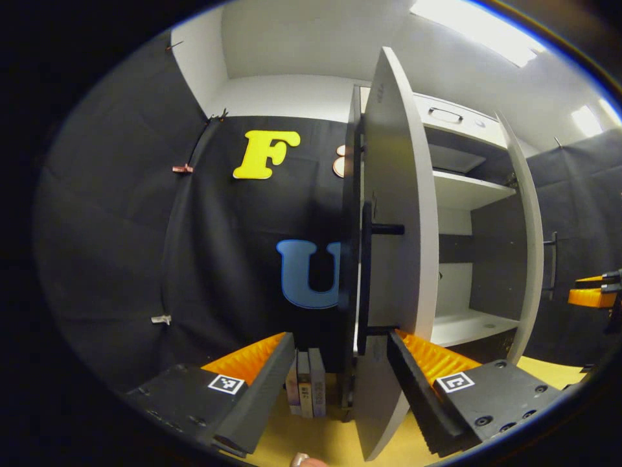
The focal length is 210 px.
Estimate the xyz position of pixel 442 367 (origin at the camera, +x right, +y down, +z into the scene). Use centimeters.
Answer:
(6.6, 8.1, 7.1)

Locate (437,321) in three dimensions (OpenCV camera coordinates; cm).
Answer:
(38.9, 31.9, 50.9)

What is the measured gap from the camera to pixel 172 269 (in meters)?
0.73

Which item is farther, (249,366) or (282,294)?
(282,294)

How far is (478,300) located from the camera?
1.764ft

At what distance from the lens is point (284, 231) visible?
33.19 inches

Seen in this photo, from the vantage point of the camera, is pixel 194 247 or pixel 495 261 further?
pixel 194 247

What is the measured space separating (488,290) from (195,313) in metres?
1.15

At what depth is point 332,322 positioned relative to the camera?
2.654 feet

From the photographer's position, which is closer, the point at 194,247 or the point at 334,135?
the point at 194,247

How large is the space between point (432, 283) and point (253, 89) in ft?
4.82

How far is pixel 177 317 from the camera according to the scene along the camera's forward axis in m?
0.71

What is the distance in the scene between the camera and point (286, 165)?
0.89 metres

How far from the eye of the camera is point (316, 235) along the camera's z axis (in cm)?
85.7

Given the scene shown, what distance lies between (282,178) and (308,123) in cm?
39.4

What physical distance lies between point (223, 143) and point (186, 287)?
76.9 cm

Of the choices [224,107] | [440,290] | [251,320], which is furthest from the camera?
[224,107]

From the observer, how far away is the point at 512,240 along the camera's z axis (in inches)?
15.68

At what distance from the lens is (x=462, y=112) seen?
0.42m

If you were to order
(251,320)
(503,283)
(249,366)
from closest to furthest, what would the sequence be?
(249,366) → (503,283) → (251,320)

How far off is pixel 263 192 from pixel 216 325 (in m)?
0.68

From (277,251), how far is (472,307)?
0.82 m

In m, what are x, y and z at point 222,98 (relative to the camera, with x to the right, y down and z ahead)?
(-0.587, -0.930, 0.938)
